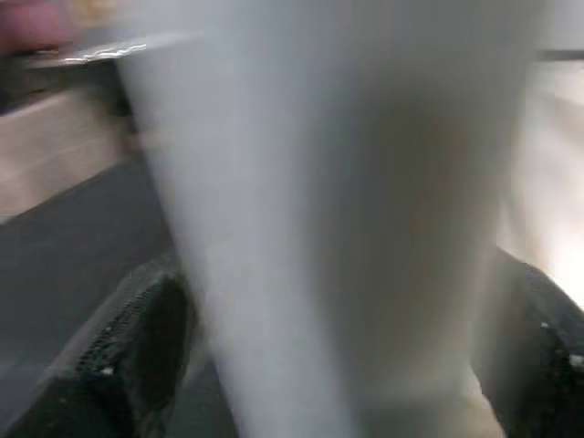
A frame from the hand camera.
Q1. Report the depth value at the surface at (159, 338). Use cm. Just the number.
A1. 7.7

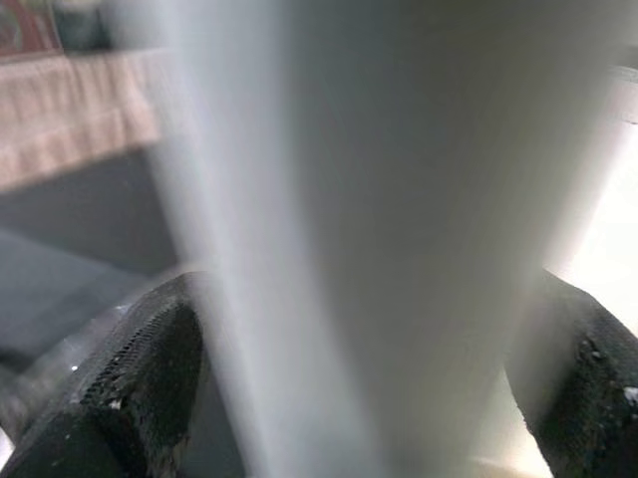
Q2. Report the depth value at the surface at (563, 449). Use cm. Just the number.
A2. 7.3

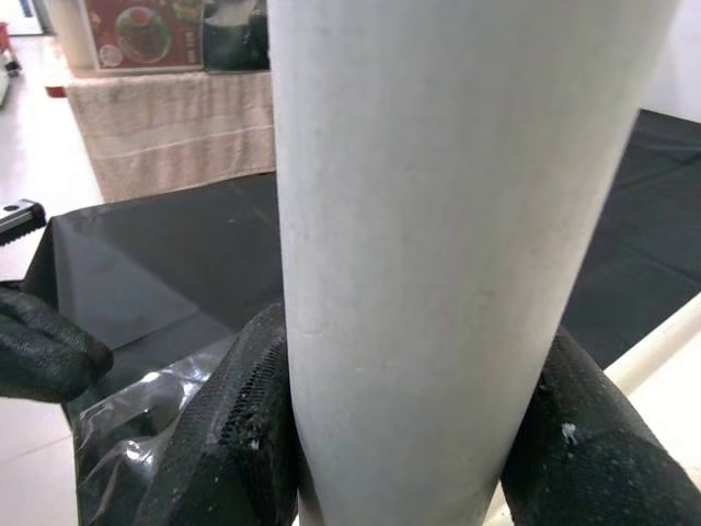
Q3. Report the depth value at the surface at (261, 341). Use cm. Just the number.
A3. 7.1

